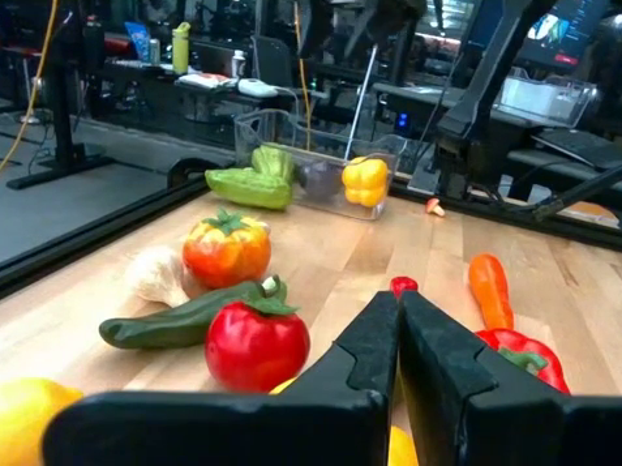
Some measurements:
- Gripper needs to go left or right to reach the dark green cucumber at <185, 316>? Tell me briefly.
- Left, no doubt.
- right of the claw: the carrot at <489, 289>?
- yes
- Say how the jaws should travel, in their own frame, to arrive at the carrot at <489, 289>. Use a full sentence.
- The gripper should go 129 millimetres to the right, 153 millimetres down and 310 millimetres forward.
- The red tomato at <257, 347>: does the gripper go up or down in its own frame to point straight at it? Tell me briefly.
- It's down.
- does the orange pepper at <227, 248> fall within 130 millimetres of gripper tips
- no
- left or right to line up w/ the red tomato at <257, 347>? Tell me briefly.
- From what I can see, left.
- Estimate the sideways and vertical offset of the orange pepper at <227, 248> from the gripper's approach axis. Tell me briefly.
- Shift 132 millimetres to the left and 88 millimetres down.
